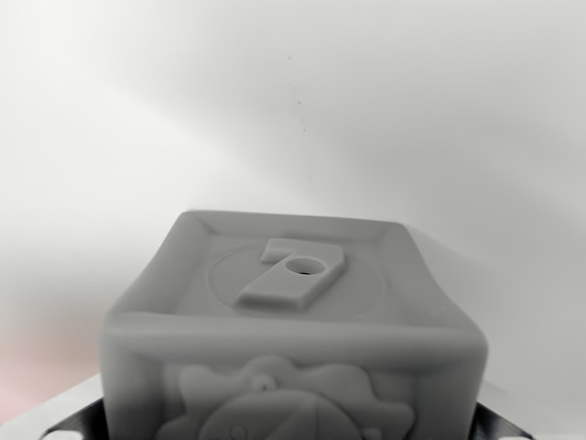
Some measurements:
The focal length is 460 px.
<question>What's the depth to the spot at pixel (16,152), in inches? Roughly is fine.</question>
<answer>4 inches</answer>
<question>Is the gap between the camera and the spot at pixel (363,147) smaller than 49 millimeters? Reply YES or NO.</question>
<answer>NO</answer>
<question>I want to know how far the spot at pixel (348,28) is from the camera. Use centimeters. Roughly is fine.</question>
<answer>10 centimeters</answer>
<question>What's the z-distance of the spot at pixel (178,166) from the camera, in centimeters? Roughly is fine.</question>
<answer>11 centimeters</answer>
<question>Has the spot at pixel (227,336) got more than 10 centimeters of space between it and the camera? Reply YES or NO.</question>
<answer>NO</answer>
